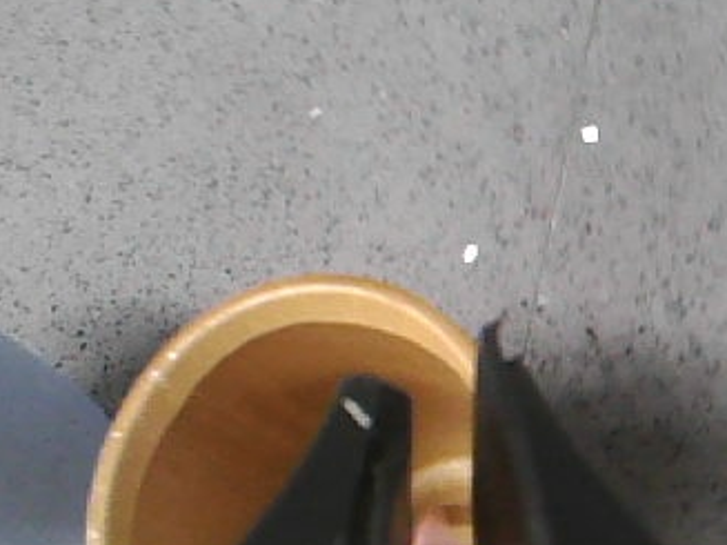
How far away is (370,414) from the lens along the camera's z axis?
0.104 metres

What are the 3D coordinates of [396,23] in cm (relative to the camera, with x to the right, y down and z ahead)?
(1.2, -9.2, 39.8)

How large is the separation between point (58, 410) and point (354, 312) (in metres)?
0.131

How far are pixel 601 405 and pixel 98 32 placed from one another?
0.260m

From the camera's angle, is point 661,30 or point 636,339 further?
point 661,30

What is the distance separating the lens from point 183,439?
0.227 metres

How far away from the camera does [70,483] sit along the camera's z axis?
12.39 inches

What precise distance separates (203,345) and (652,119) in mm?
189

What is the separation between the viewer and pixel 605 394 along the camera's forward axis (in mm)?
320

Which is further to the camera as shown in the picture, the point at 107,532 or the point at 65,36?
the point at 65,36

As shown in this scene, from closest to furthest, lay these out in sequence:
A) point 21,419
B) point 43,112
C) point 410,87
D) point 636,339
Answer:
point 21,419 < point 636,339 < point 410,87 < point 43,112

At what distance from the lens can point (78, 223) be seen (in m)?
0.414

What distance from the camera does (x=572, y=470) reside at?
0.303ft

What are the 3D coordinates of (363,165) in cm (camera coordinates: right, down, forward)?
(0.0, -3.7, 37.9)

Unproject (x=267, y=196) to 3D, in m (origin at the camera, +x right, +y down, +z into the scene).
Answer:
(-0.034, -0.027, 0.389)

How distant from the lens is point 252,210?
1.275ft

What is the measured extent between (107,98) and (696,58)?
8.90 inches

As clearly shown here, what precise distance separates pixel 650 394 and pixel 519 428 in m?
0.228

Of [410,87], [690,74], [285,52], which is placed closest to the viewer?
[690,74]

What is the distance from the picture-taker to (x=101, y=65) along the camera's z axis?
44.2cm

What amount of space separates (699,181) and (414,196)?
3.66 inches

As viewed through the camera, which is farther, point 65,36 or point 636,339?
point 65,36

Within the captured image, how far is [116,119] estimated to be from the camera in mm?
428
